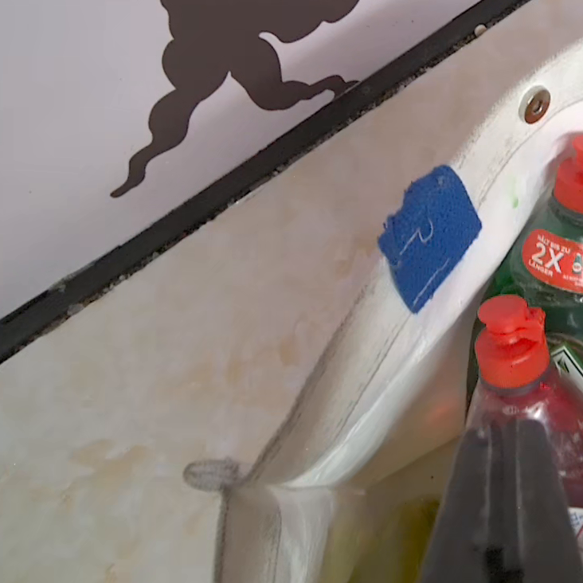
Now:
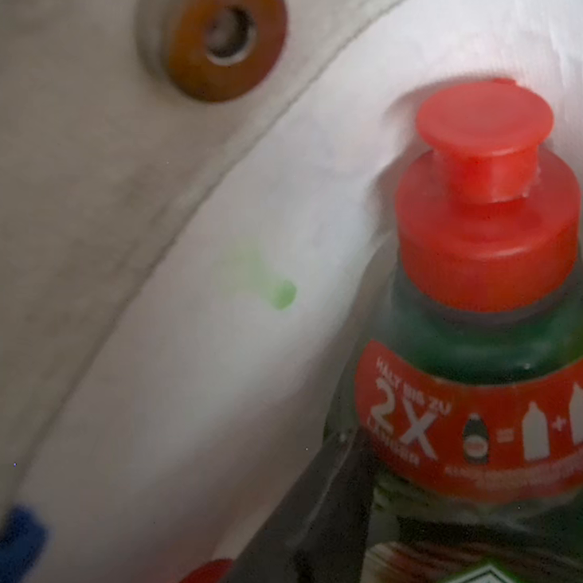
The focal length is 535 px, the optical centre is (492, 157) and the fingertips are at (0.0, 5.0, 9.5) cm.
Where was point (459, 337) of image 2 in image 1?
[576, 224]
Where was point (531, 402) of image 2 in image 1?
out of view
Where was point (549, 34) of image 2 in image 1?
out of view
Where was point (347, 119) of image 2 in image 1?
[547, 139]
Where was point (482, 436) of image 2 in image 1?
[580, 263]
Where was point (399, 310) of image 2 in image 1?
[551, 214]
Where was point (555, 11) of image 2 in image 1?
out of view
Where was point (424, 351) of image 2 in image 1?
[561, 229]
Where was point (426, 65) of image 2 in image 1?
[573, 125]
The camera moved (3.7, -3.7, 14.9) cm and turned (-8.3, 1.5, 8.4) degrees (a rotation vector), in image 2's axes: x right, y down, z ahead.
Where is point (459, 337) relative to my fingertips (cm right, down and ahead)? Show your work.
Same point in image 1: (576, 224)
Lens distortion: small
Corrected for the turn = (576, 224) rotated by (8.3, -1.5, -8.4) degrees = (564, 134)
Disparity in y = 134 − 337 = -203 px
Pixels from centre = 134 − 157 = -23 px
Depth = (focal length × move down − pixels from centre × move ahead) / disparity = (535 × (-3.7) − (-23) × 14.9) / (-203) = (-1979.5 − (-342.7)) / (-203) = -1636.8 / (-203) = 8.1 cm
Right of the camera ≈ -0.5 cm
Down from the camera ≈ 2.5 cm
From the fingertips = (right, down, depth) − fingertips = (-0.5, 2.5, 8.1) − (0.0, 5.0, 9.5) = (-0.5, -2.5, -1.4) cm
Between the fingers? no
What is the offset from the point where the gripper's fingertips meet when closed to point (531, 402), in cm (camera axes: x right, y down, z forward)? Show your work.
Same point in image 1: out of view, so can't triangulate
Depth ≈ 8.5 cm
Right of the camera ≈ 0.6 cm
Down from the camera ≈ 3.6 cm
From the fingertips = (right, down, depth) − fingertips = (0.6, 3.6, 8.5) − (0.0, 5.0, 9.5) = (0.6, -1.4, -1.0) cm
Between the fingers? maybe
